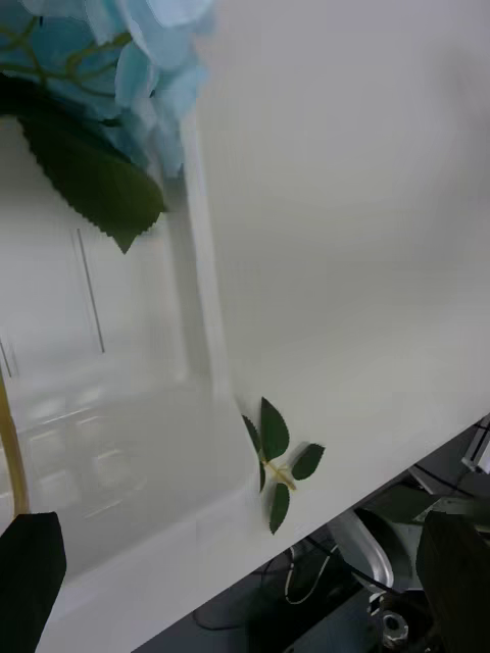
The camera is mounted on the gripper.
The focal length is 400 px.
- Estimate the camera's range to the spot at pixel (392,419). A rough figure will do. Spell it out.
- forty-four centimetres
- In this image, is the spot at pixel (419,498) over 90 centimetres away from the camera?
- no
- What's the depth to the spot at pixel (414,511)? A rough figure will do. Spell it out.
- sixty-six centimetres
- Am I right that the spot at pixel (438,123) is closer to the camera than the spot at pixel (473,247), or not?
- yes
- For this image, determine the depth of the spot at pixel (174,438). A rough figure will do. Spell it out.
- twenty-two centimetres
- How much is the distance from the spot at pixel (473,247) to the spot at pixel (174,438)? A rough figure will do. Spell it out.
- forty-two centimetres
